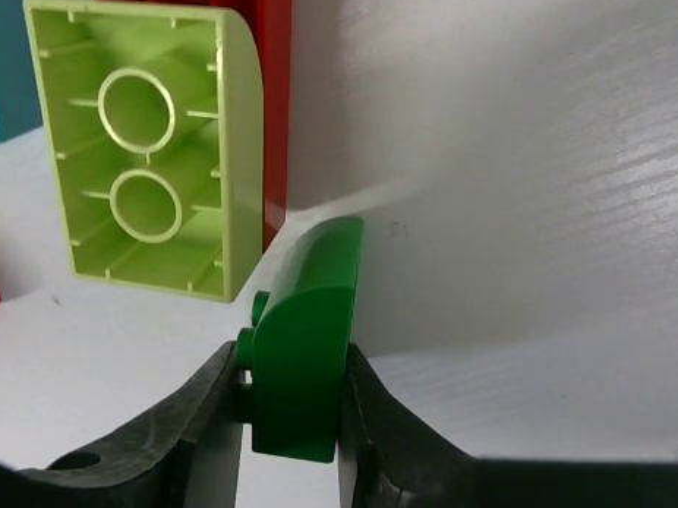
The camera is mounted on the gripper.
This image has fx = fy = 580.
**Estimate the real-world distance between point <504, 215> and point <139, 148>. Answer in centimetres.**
7.7 cm

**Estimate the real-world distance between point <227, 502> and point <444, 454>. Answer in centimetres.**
5.2 cm

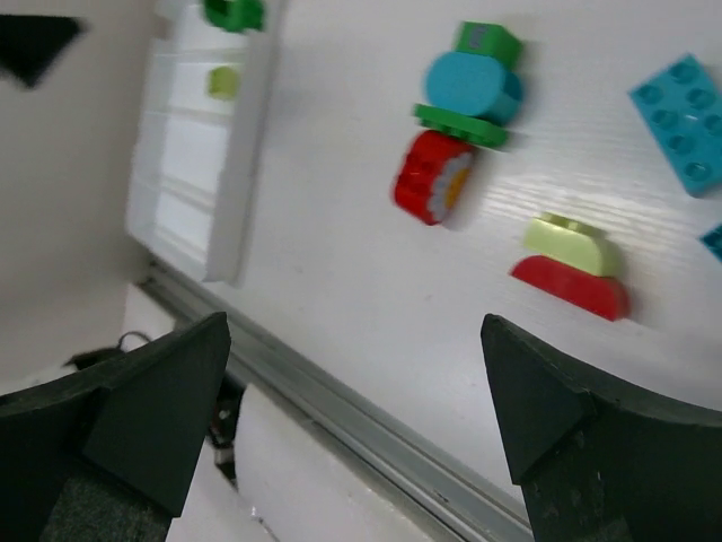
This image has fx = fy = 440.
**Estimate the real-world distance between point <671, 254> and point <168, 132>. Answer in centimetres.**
67.4 cm

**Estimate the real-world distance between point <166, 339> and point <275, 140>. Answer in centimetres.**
41.0 cm

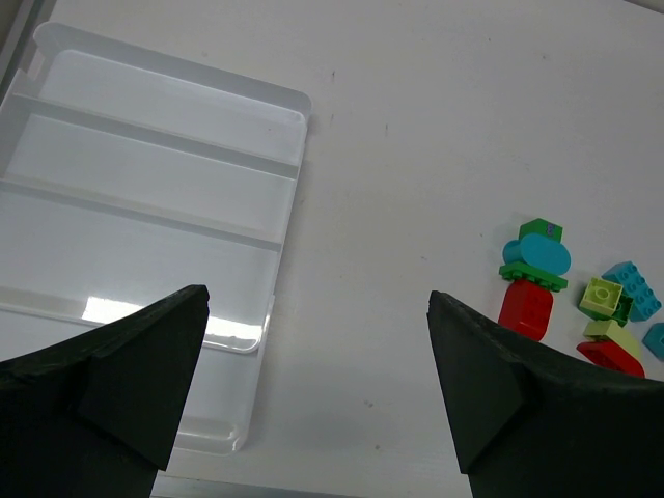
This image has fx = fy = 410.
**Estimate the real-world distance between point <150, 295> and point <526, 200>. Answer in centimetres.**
42.4 cm

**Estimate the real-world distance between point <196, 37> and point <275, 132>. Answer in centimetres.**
13.8 cm

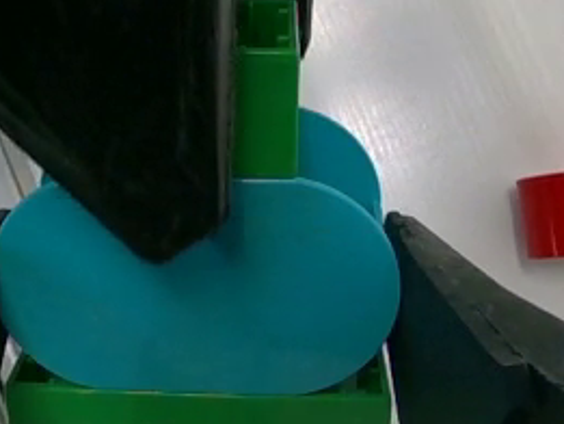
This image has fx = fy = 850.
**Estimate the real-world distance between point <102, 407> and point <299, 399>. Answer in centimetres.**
3.2 cm

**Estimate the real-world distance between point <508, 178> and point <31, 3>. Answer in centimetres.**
29.7 cm

